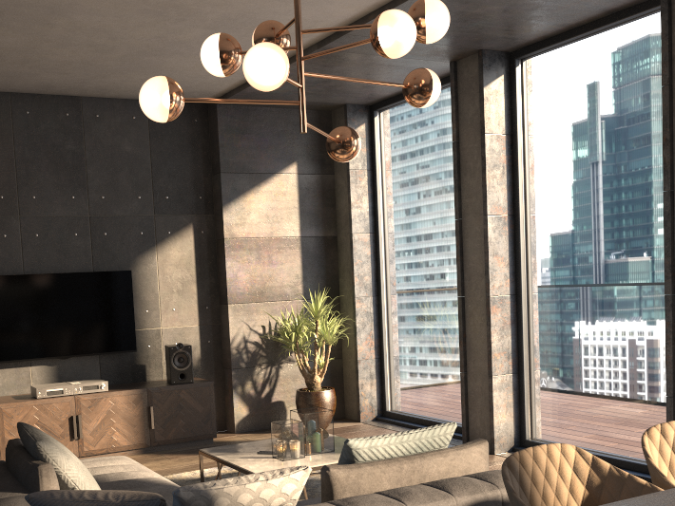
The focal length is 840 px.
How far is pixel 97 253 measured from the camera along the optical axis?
286 inches

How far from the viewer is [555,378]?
6.16 metres

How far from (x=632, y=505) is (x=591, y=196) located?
3974 millimetres

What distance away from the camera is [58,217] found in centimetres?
713

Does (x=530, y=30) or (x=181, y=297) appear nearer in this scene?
(x=530, y=30)

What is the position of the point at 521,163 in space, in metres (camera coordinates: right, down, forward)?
(1.37, -0.65, 6.45)

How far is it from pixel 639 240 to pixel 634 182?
1.23 feet

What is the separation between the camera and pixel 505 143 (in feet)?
21.2

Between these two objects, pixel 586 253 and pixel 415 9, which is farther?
pixel 586 253

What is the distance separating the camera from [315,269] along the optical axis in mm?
8144

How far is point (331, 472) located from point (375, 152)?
5.33 metres

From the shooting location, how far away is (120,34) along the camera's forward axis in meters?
5.64

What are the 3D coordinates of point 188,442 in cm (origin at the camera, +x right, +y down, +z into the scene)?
(-128, 164, 708)

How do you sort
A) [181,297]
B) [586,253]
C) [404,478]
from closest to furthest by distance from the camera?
[404,478] < [586,253] < [181,297]

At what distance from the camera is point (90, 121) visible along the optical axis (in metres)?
7.32

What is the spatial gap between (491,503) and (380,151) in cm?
535

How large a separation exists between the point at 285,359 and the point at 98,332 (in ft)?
5.49

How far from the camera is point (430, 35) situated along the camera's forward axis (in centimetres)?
377

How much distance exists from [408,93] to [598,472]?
2214 mm

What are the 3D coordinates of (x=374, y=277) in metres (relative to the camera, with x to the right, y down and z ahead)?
(0.35, 0.24, 8.09)

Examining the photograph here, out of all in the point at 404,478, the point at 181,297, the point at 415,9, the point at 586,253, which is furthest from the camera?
the point at 181,297

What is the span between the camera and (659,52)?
17.8 feet
